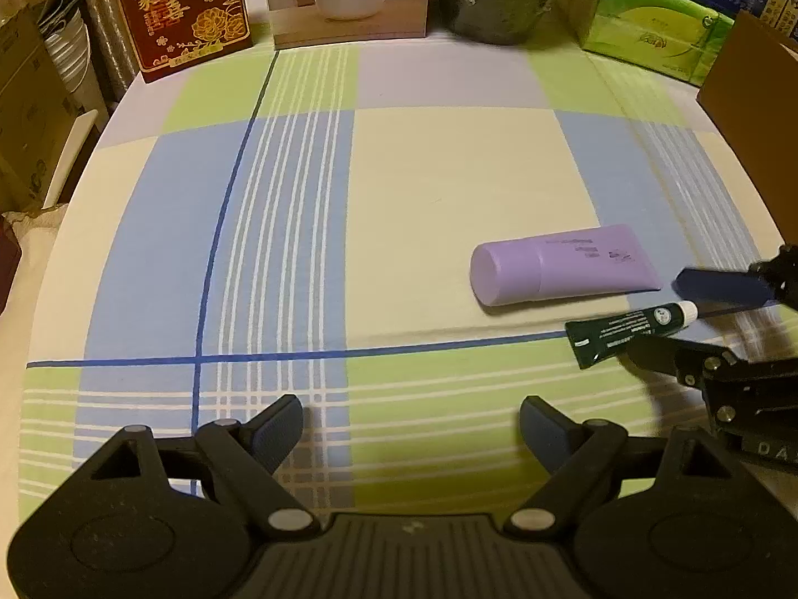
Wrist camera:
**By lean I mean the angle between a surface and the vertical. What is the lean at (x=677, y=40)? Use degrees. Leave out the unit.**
2

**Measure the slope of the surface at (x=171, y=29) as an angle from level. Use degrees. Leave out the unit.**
87

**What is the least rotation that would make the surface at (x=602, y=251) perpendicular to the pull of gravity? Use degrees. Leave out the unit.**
14

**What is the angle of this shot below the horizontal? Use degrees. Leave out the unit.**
63

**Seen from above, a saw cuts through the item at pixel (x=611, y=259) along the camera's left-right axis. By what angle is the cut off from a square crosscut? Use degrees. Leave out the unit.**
78

